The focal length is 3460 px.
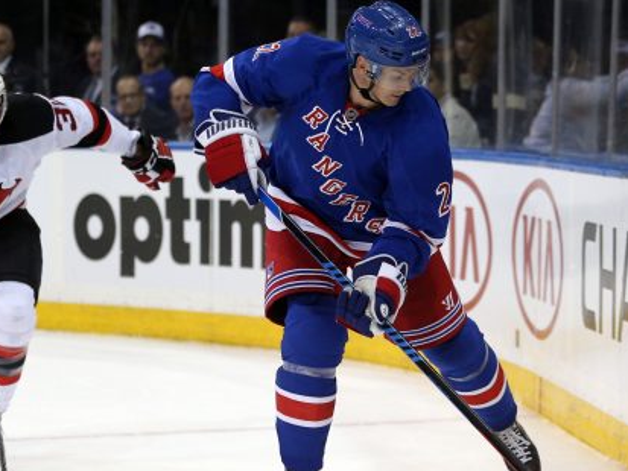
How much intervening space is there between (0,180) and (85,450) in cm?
119

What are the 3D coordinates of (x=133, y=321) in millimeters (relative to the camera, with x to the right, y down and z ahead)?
(-696, 331, 13309)

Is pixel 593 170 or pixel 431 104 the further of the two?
pixel 593 170

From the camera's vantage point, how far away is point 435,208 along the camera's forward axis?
22.3 ft

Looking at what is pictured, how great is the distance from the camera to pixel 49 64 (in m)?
14.6

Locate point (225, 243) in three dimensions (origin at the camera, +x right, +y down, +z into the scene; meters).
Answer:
(-0.33, 0.03, 12.84)

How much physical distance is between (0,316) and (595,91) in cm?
291

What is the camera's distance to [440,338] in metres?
7.37

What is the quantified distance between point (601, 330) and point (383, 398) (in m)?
2.01

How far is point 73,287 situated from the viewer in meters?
13.5

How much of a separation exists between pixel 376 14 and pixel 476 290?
14.2 feet

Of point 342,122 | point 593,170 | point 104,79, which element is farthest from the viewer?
point 104,79

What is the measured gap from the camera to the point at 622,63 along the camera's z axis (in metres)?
9.88

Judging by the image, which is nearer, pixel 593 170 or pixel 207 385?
pixel 593 170

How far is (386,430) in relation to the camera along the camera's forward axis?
31.6 ft

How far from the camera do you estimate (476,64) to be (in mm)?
12555

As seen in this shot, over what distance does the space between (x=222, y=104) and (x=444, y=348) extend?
75 centimetres

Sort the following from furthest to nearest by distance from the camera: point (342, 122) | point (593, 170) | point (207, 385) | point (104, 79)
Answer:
point (104, 79) → point (207, 385) → point (593, 170) → point (342, 122)

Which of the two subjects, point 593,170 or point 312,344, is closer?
point 312,344

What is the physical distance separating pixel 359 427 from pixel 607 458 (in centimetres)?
120

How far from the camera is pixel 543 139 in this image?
11.1 meters

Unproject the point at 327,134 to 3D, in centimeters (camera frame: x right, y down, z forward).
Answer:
(3, -20, 690)

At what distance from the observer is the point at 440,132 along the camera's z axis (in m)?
6.82
